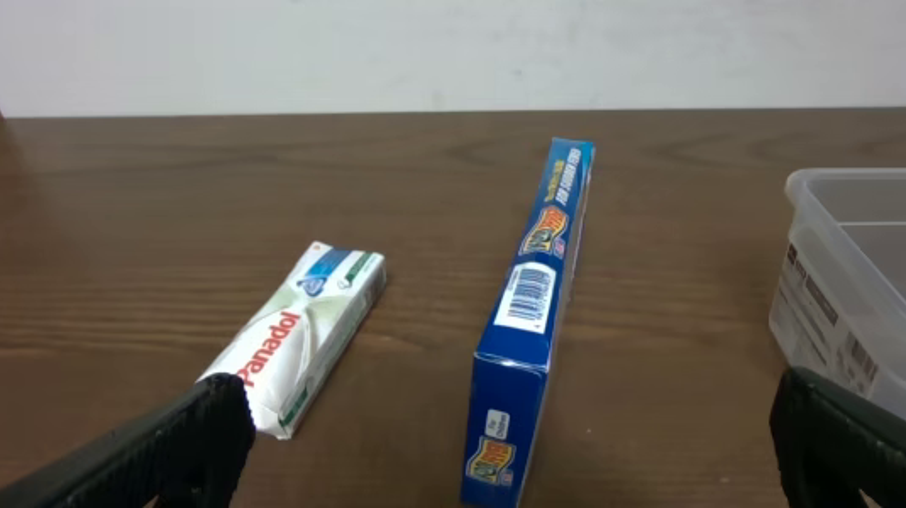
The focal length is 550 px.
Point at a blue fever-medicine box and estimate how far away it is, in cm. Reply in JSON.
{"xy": [515, 353], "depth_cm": 18.5}
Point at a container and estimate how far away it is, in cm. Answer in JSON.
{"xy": [903, 314], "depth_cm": 20.5}
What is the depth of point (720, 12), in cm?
54.8
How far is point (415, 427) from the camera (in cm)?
27.6
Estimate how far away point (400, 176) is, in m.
0.489
